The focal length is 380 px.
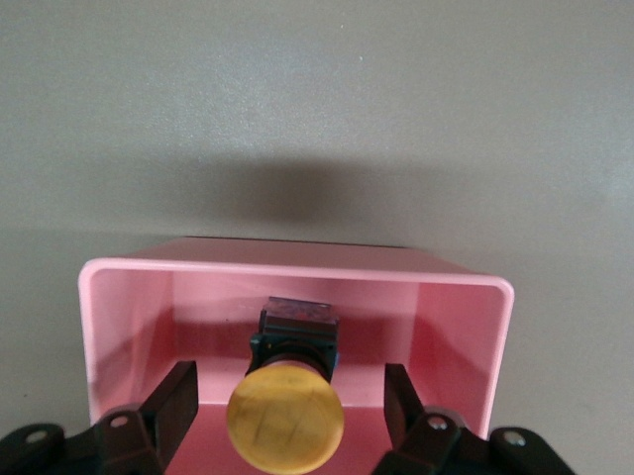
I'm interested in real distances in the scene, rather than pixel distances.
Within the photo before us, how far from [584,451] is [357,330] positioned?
0.17 meters

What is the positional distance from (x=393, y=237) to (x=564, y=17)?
0.13 metres

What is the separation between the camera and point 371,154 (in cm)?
18.6

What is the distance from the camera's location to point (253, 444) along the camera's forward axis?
0.12 m

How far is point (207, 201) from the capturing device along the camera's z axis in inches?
7.27

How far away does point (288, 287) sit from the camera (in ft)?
0.64

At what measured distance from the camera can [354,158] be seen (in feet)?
0.61

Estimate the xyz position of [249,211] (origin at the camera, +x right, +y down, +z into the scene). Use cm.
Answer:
(-3.4, -1.4, 18.7)

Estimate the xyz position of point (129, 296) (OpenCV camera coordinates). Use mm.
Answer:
(-71, 21, 143)

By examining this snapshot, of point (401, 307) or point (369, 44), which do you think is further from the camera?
point (401, 307)

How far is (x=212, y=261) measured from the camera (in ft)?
0.42

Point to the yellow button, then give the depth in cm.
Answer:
(285, 420), 12.0 cm

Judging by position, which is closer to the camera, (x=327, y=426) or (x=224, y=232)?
(x=327, y=426)

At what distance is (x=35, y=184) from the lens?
17.7 cm

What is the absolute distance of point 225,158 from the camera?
7.13 inches

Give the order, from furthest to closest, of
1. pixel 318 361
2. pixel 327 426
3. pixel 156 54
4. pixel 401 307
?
pixel 401 307, pixel 156 54, pixel 318 361, pixel 327 426

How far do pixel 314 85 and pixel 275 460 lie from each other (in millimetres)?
153

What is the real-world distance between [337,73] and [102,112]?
0.11 meters
